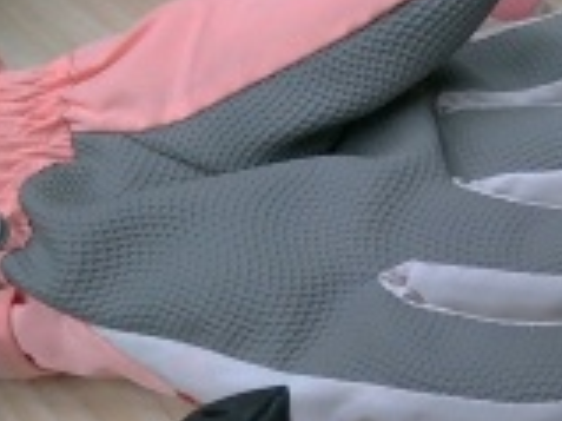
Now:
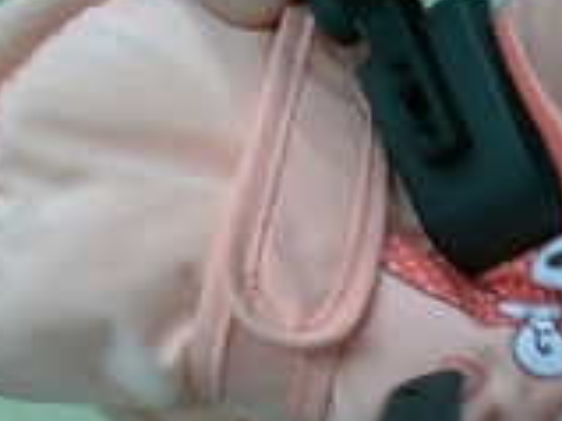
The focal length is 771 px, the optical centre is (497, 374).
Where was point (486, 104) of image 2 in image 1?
moved
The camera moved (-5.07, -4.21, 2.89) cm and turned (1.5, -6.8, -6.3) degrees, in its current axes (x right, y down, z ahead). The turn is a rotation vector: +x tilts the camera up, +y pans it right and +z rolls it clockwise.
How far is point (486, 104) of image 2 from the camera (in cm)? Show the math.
Same point in image 1: it moved, so can't triangulate
Depth: about 12.0 cm
